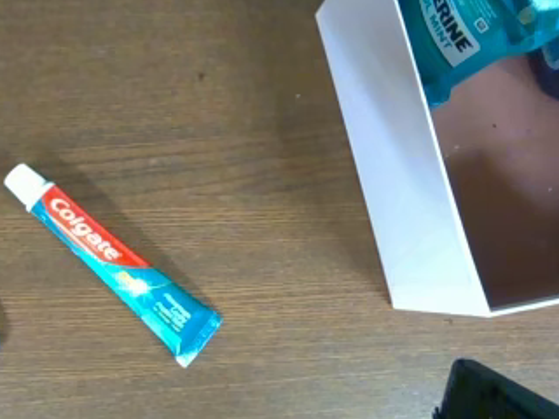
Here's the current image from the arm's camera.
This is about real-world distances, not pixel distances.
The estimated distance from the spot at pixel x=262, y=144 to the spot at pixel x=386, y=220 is 0.08 m.
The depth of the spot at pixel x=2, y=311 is 0.30 m.
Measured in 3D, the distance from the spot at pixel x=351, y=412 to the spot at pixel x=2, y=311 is 0.21 m.
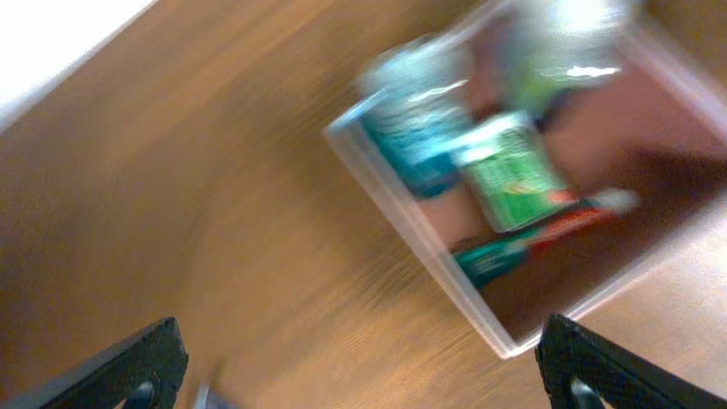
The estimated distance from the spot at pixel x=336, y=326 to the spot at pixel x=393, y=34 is 0.28 m.
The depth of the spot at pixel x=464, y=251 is 0.32 m.
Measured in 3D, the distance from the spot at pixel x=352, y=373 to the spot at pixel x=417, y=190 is 0.17 m.
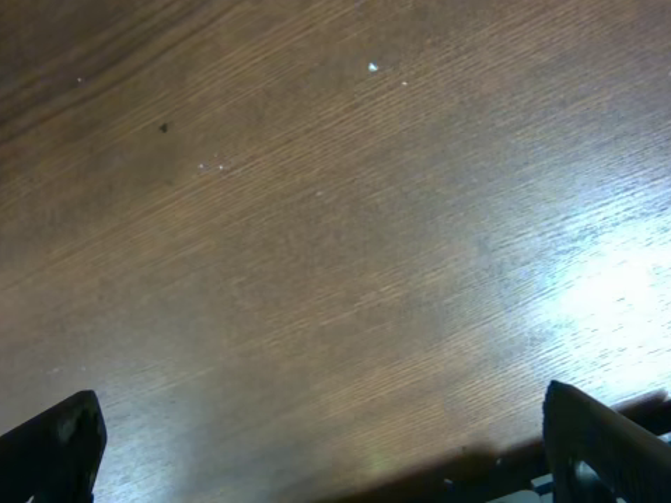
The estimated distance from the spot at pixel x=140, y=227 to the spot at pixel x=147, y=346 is 0.08 m.
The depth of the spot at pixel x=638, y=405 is 0.29 m.
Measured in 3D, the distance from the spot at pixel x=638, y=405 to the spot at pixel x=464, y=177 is 0.18 m.
